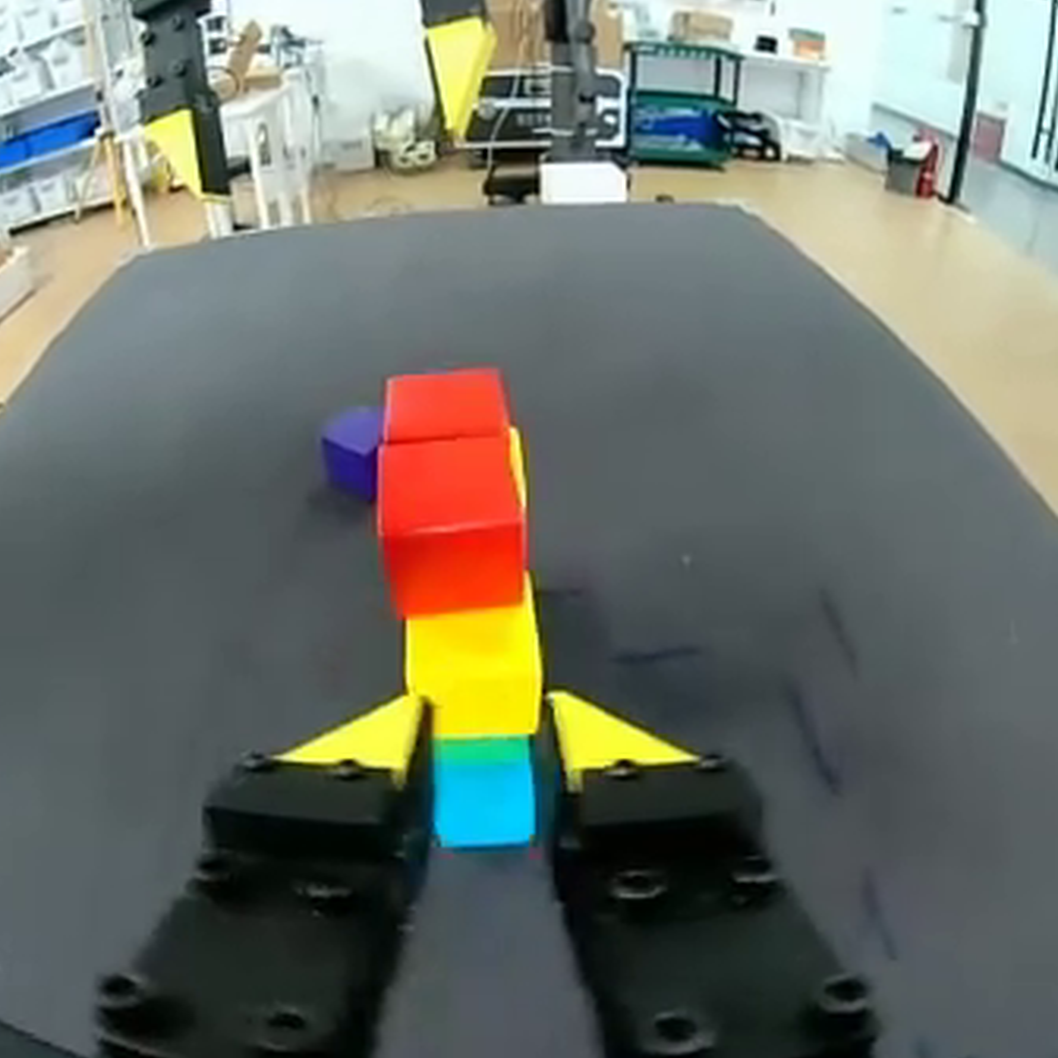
the small red cube near (x=451, y=514) how wide
Reply in plain English. -> From the image, the width of the small red cube near (x=451, y=514) is estimated at 1.2 inches.
Which is at a greater distance from the camera, the yellow cube near (x=473, y=662) or the small purple cube near (x=354, y=436)? Reply in plain English. -> Out of the yellow cube near (x=473, y=662) and the small purple cube near (x=354, y=436), the one further from the camera is the small purple cube.
Please compute the straight-line distance between the small purple cube near (x=354, y=436) and the small red cube near (x=451, y=514). Reply in plain English. -> The actual distance between the small purple cube near (x=354, y=436) and the small red cube near (x=451, y=514) is close to 7.1 inches.
